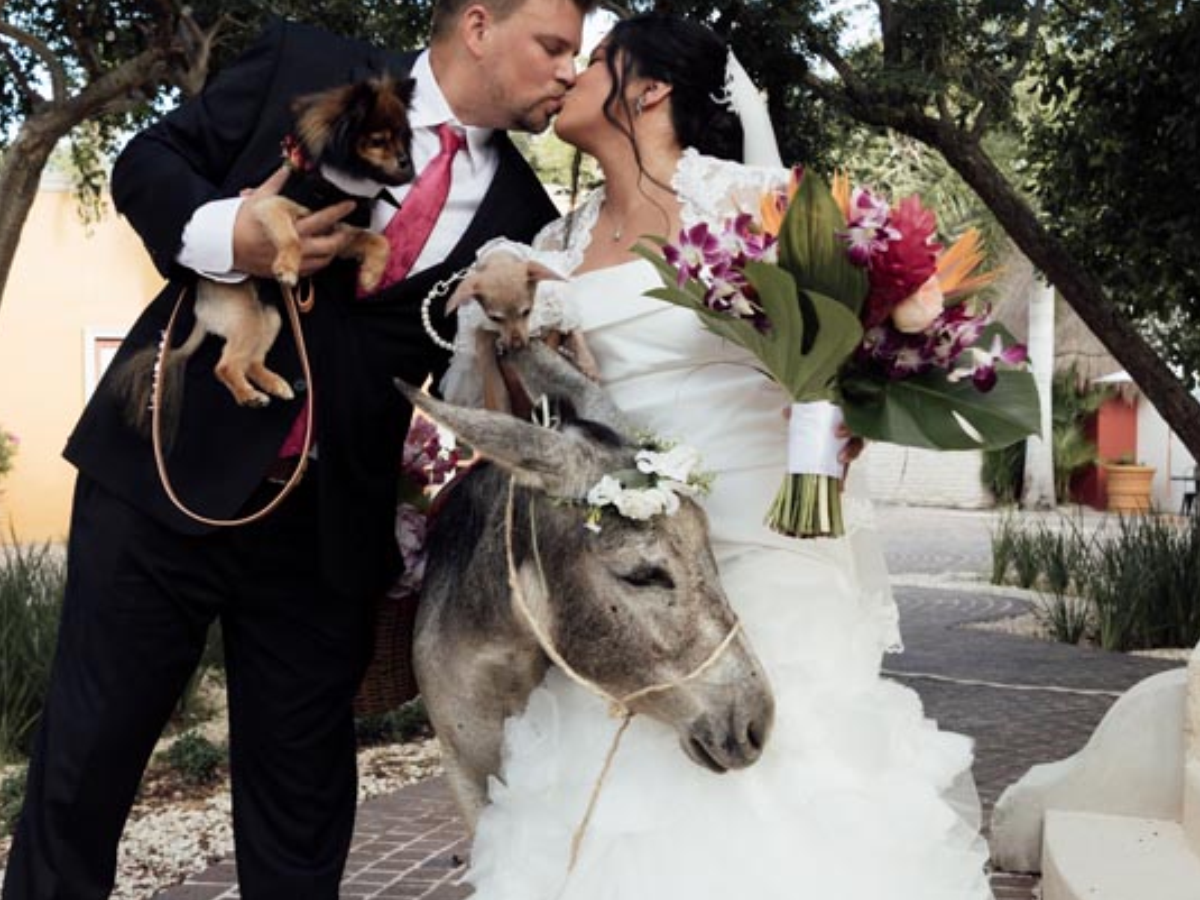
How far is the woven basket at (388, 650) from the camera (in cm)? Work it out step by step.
Edges: (386, 597), (385, 715)
True size ≈ 25.0 cm
Apparent size = √((386 − 385)² + (715 − 597)²) = 118 px
Focal length ≈ 1710 px
Distance = focal length × true size / apparent size = 1710 × 25.0 / 118 = 362.3 cm
